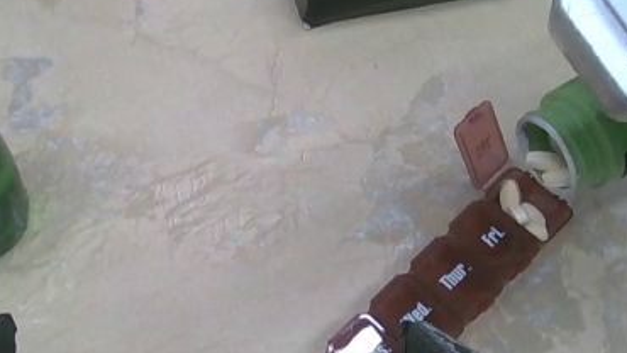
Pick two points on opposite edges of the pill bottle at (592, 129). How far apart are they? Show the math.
Physical size ≈ 4.6 cm
Opposite edges: (568, 81), (617, 178)
Size in the image = √((617 - 568)² + (178 - 81)²) = 109 px
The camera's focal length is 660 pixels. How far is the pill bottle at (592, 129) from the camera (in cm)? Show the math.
Depth = focal length · physical size / size in the image = 660 · 4.6 / 109 = 27.9 cm
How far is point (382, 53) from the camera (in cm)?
40.0
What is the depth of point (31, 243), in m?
0.352
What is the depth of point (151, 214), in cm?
35.7
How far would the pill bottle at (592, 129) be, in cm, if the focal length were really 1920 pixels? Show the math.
Depth = focal length · physical size / size in the image = 1920 · 4.6 / 109 = 81.0 cm
